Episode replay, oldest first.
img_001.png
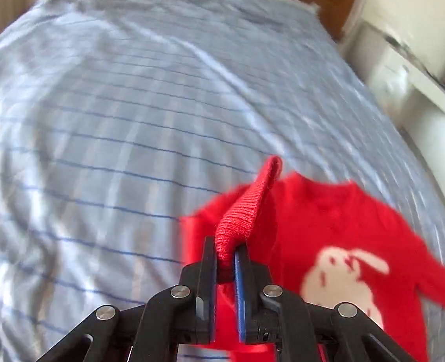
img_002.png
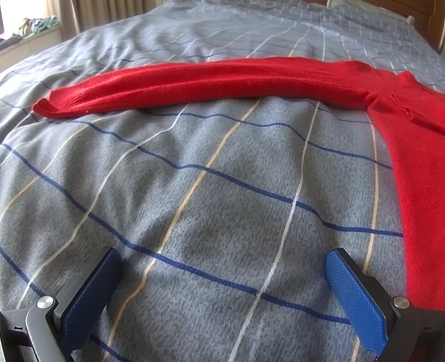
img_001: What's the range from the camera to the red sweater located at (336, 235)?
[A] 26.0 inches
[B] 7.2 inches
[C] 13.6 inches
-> [C] 13.6 inches
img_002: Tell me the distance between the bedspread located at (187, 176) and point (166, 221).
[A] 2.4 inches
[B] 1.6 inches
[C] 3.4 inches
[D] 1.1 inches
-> [D] 1.1 inches
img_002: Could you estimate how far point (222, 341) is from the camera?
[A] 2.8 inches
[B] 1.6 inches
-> [A] 2.8 inches
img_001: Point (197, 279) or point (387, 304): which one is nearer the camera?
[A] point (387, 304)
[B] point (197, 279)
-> [B] point (197, 279)
